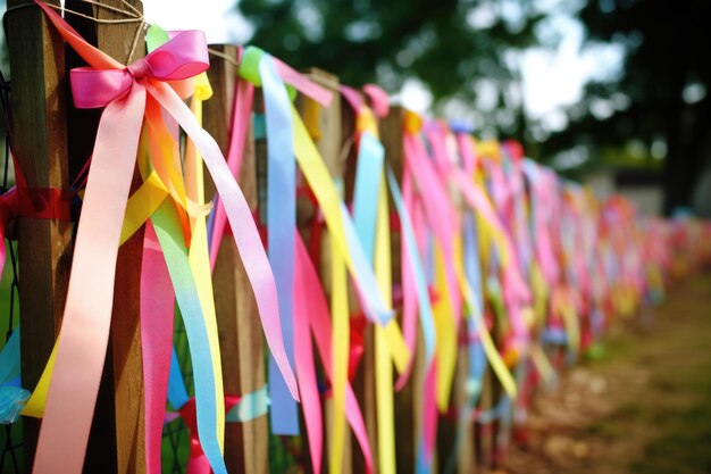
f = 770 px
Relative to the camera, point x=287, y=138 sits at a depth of 34.7 inches.
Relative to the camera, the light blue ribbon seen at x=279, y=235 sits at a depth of 34.2 inches.
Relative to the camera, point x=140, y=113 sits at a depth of 27.6 inches.
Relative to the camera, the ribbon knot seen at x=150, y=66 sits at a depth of 28.1 inches.
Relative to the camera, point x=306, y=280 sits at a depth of 36.6 inches.
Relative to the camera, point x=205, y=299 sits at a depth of 28.8 inches.
